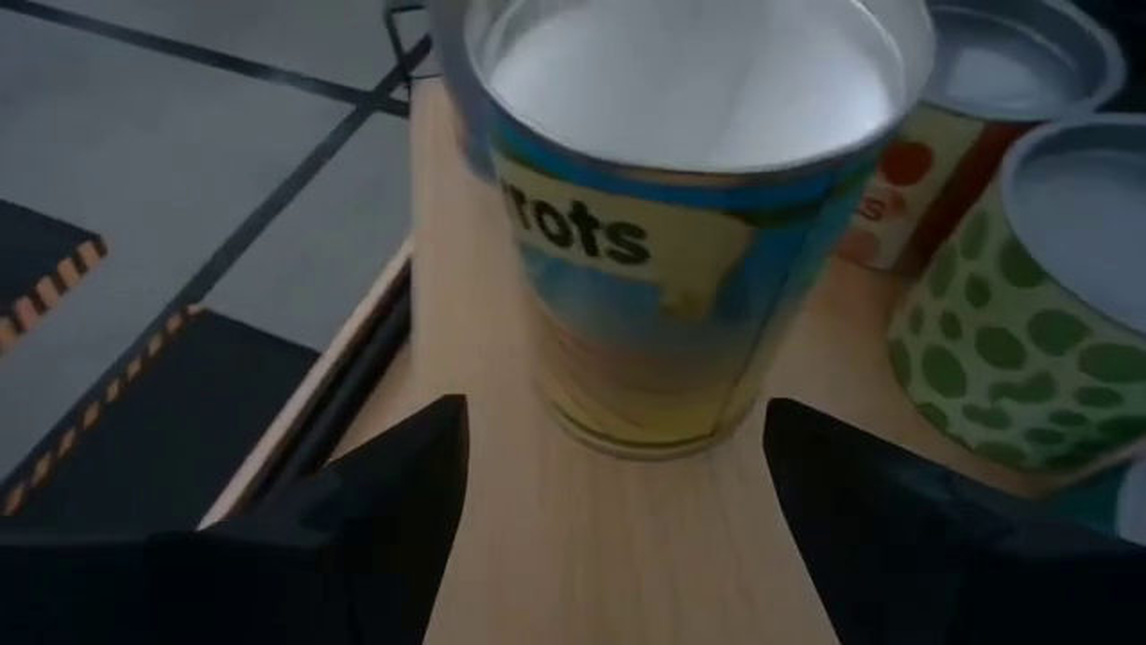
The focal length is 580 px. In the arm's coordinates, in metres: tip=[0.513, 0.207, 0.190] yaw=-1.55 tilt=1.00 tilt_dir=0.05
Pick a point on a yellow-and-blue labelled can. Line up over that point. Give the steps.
Yellow-and-blue labelled can: at (672, 269)
Spot straight below the gripper: (626, 510)
Error right in the picture ≈ 0.006 m
Error up in the picture ≈ 0.009 m
Picture right, in the arm's axes = (cos(yaw), sin(yaw)) = (cos(-1.55), sin(-1.55)) = (0.021, -1.000)
Picture up, in the arm's axes = (-sin(yaw), cos(yaw)) = (1.000, 0.021)
Move = error right · picture right + error up · picture up = 0.006 · (0.021, -1.000) + 0.009 · (1.000, 0.021) = (0.009, -0.006) m
Goal = tip + move = (0.513, 0.207) + (0.009, -0.006) = (0.522, 0.201) m
Distance to move = √(0.009² + (-0.006)²) = 0.011 m
Lined up to begin with (within 0.02 m)? 0.011 < 0.02, so yes
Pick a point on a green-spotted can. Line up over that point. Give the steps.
Green-spotted can: at (1030, 305)
Spot straight below the gripper: (626, 510)
Error right in the picture ≈ 0.080 m
Error up in the picture ≈ 0.021 m
Picture right, in the arm's axes = (cos(yaw), sin(yaw)) = (cos(-1.55), sin(-1.55)) = (0.021, -1.000)
Picture up, in the arm's axes = (-sin(yaw), cos(yaw)) = (1.000, 0.021)
Move = error right · picture right + error up · picture up = 0.080 · (0.021, -1.000) + 0.021 · (1.000, 0.021) = (0.023, -0.080) m
Goal = tip + move = (0.513, 0.207) + (0.023, -0.080) = (0.536, 0.127) m
Distance to move = √(0.023² + (-0.080)²) = 0.083 m
Lined up to begin with (within 0.02 m)? 0.083 ≥ 0.02, so no
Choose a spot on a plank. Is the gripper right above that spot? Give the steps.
Plank: at (521, 540)
Spot straight below the gripper: (626, 510)
Error right in the picture ≈ -0.026 m
Error up in the picture ≈ -0.006 m
Picture right, in the arm's axes = (cos(yaw), sin(yaw)) = (cos(-1.55), sin(-1.55)) = (0.021, -1.000)
Picture up, in the arm's axes = (-sin(yaw), cos(yaw)) = (1.000, 0.021)
Move = error right · picture right + error up · picture up = -0.026 · (0.021, -1.000) + (-0.006) · (1.000, 0.021) = (-0.007, 0.026) m
Goal = tip + move = (0.513, 0.207) + (-0.007, 0.026) = (0.506, 0.233) m
Distance to move = √((-0.007)² + 0.026²) = 0.027 m
Lined up (within 0.02 m)? 0.027 ≥ 0.02, so no
